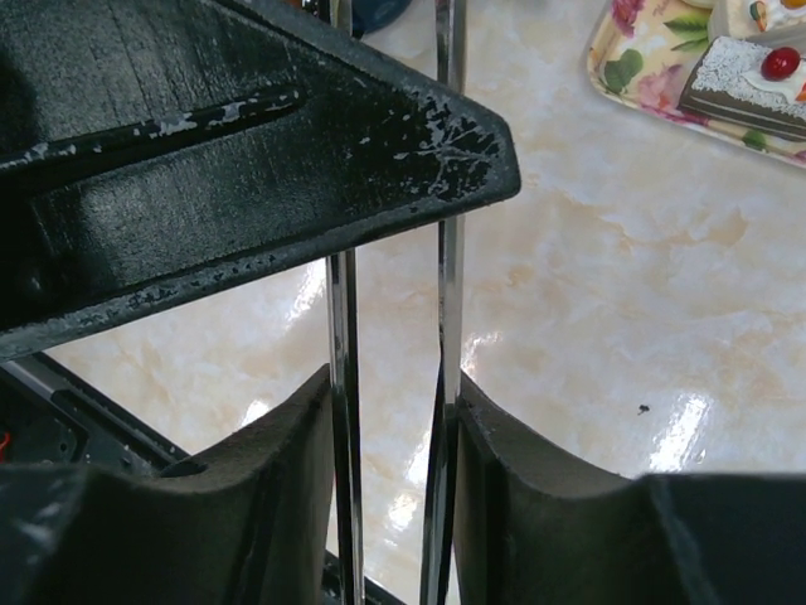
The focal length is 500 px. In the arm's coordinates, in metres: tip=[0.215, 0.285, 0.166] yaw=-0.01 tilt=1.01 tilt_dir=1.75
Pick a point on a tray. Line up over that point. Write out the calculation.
Tray: pixel (647, 44)
Spot straight below the gripper: (468, 368)
Offset right in the image: about 0.105 m
Offset up in the image: about 0.181 m
Image right, in the arm's axes = (cos(yaw), sin(yaw)) = (cos(-0.01), sin(-0.01)) = (1.000, -0.010)
Image up, in the arm's axes = (-sin(yaw), cos(yaw)) = (0.010, 1.000)
Move = offset right * image right + offset up * image up = 0.105 * (1.000, -0.010) + 0.181 * (0.010, 1.000) = (0.107, 0.180) m
Goal = tip + move = (0.215, 0.285) + (0.107, 0.180) = (0.322, 0.465) m
Distance to move = sqrt(0.107^2 + 0.180^2) = 0.209 m
Lined up to begin with (within 0.02 m)? 0.209 >= 0.02, so no
